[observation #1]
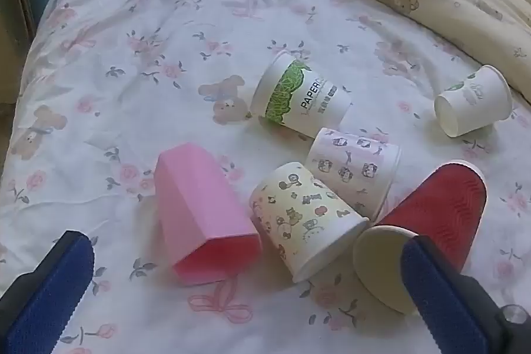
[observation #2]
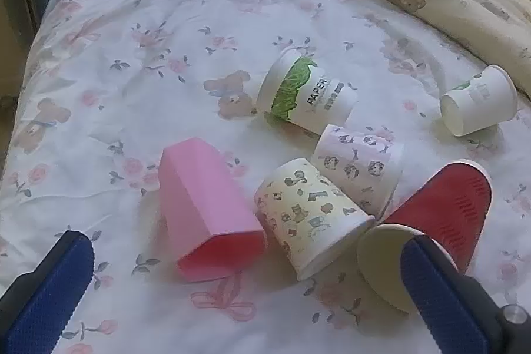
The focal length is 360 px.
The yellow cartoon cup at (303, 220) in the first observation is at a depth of 0.237m.
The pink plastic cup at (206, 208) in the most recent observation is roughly 0.060m across.
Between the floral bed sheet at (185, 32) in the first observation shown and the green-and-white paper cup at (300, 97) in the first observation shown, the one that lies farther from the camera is the floral bed sheet.
